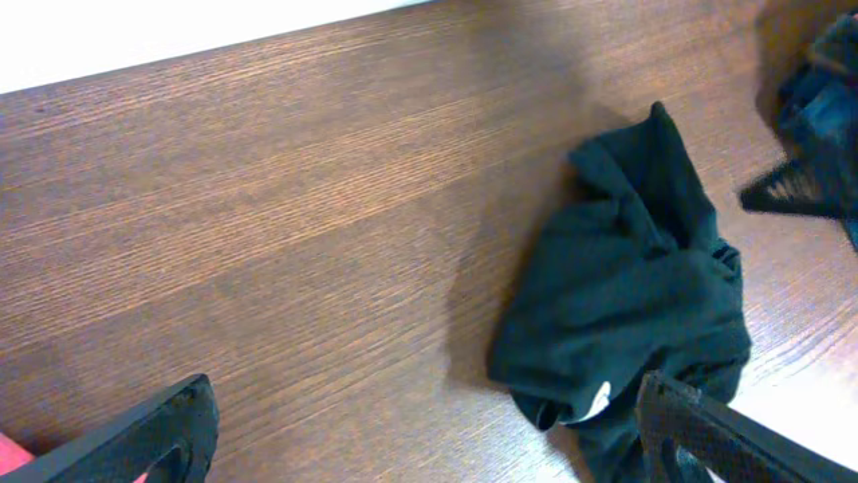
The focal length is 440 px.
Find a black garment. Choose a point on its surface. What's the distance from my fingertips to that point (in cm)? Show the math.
Where the fingertips would meet: pixel (426, 396), depth ~ 9.5 cm
Black garment: pixel (626, 307), depth ~ 28.8 cm
Forward = object depth - fingertip depth = 28.8 - 9.5 = 19.3 cm
Right of the fingertips ~ 13.1 cm
Down from the fingertips ~ 1.0 cm
Distance = sqrt(forward**2 + right**2 + down**2) = sqrt(19.3**2 + 13.1**2 + 1.0**2) = 23.3 cm
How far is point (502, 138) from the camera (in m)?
0.346
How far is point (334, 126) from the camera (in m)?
0.310
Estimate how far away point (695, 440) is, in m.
0.075
